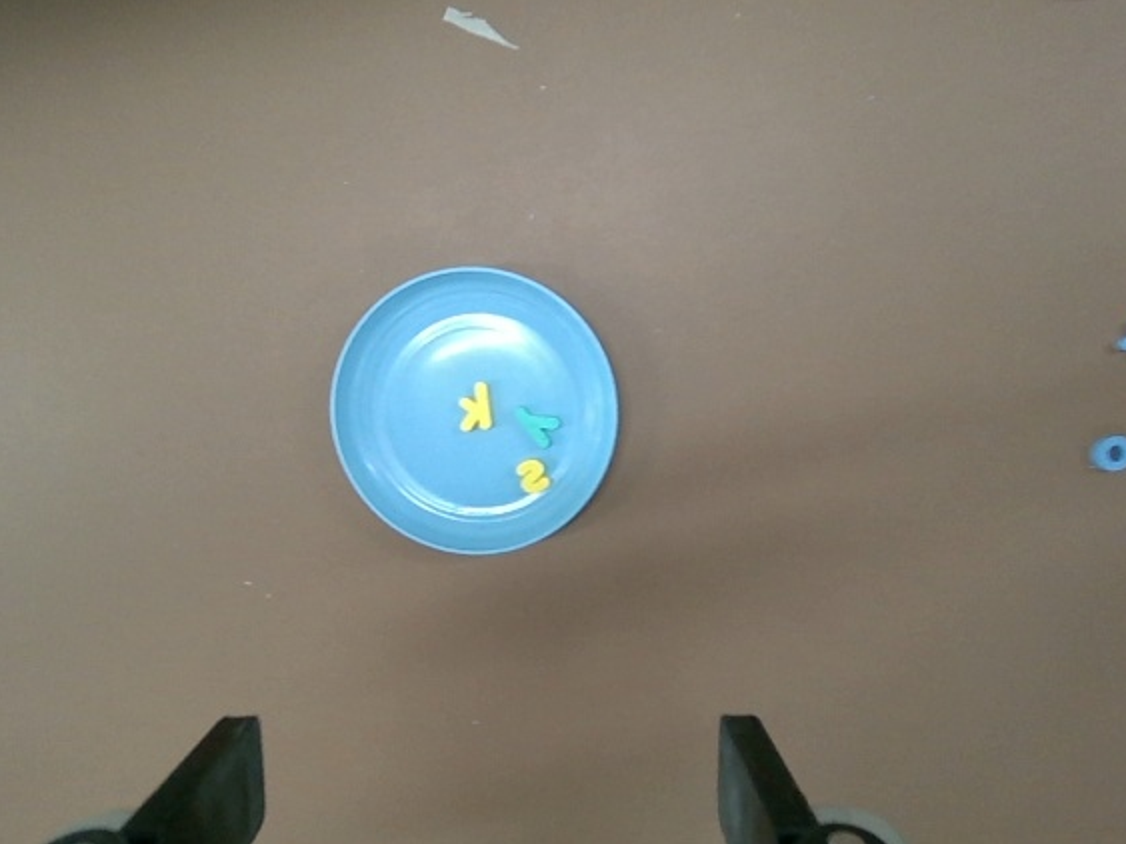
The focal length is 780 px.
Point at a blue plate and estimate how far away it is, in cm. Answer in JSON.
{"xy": [471, 387], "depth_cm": 54.4}
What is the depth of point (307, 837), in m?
0.61
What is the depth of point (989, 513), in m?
0.54
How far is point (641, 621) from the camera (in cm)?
56.6
